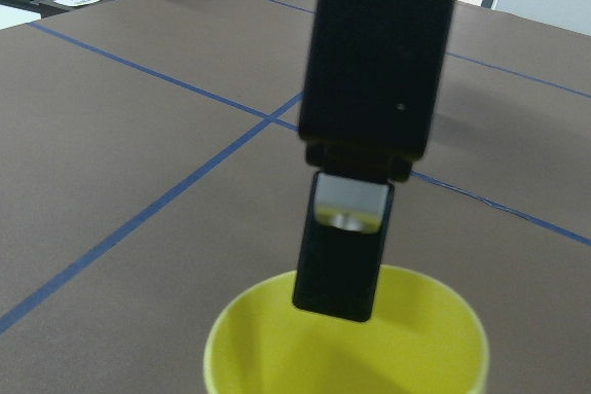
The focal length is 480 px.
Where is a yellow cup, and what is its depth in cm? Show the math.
Position in the image: (421, 350)
Edge pixels: (210, 333), (484, 333)
Apparent span = 484 - 210 = 274 px
Real span ≈ 8.0 cm
Depth = focal length · real span / apparent span = 480 · 8.0 / 274 = 14.0 cm
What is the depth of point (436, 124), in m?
0.602
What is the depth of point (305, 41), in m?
0.774
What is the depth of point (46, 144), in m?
0.449
